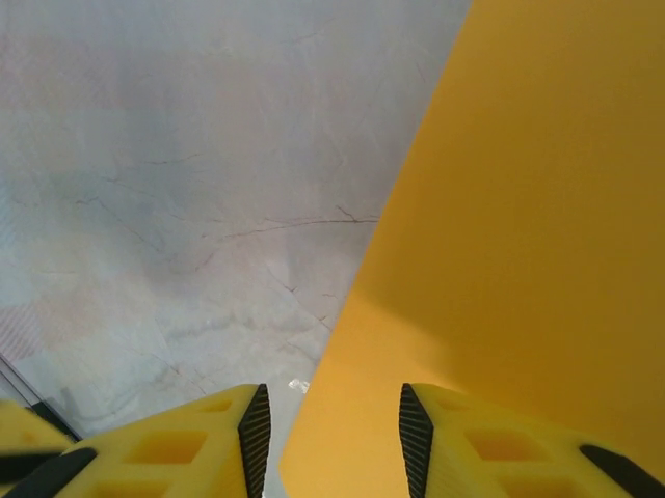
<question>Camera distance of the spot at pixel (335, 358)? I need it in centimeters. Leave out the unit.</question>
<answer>14.1</answer>
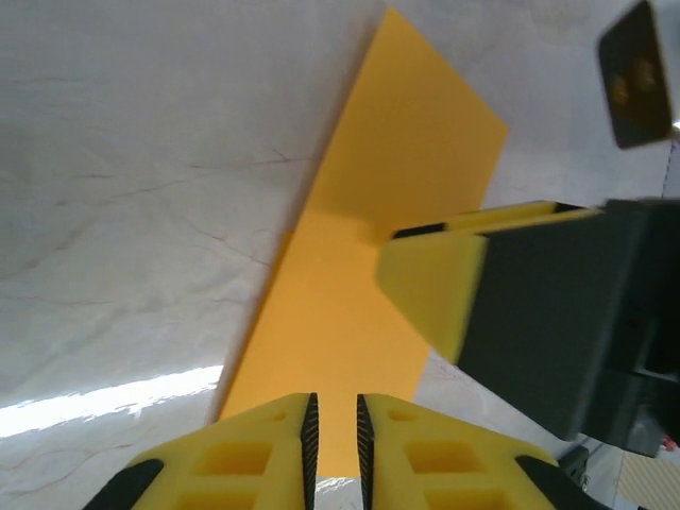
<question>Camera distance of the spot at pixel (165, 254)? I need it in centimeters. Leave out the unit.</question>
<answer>13.6</answer>
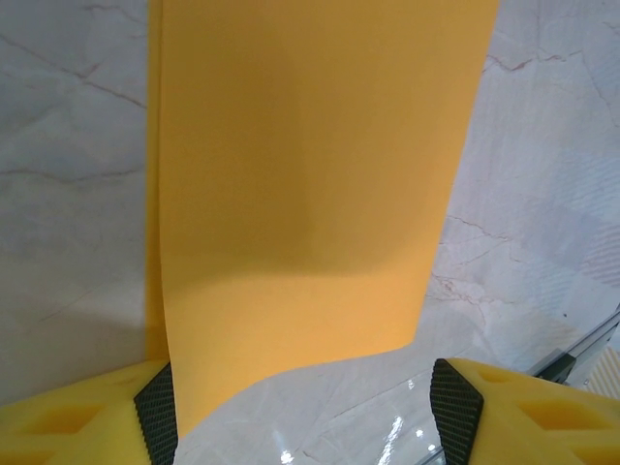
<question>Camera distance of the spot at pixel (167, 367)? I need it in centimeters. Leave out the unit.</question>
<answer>8.3</answer>
